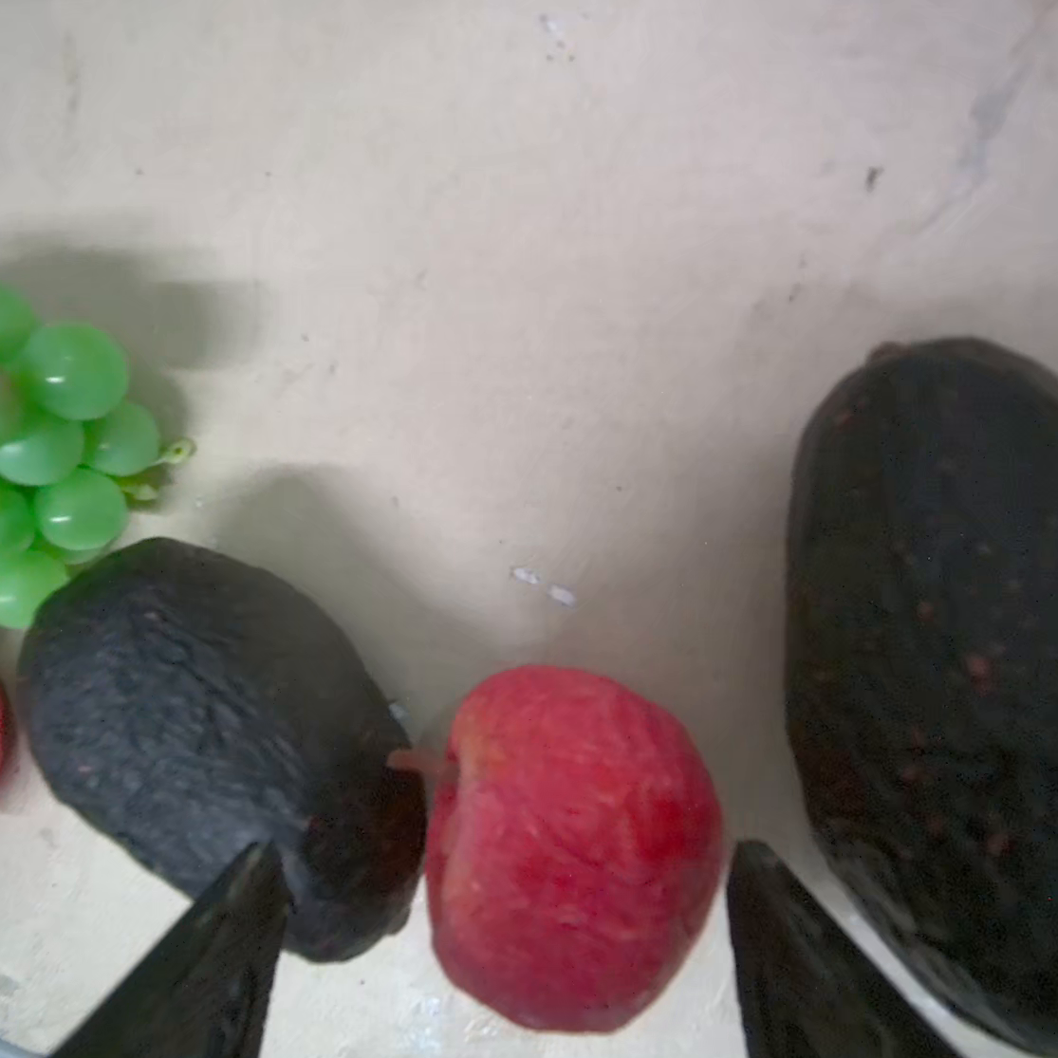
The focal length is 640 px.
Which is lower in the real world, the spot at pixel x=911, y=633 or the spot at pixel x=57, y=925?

It's the spot at pixel x=57, y=925.

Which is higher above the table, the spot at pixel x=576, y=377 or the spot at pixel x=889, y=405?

It's the spot at pixel x=889, y=405.

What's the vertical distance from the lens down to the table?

The camera is at 14.2 cm.

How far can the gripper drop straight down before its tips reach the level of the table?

I'd estimate 5.2 cm.

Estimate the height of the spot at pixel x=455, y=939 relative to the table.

Its height is 5.2 cm.

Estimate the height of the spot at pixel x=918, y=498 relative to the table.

Its height is 4.6 cm.

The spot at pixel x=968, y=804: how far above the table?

It's 5.7 cm up.

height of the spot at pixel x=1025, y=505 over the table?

It's 4.8 cm up.

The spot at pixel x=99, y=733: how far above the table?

It's 5.2 cm up.

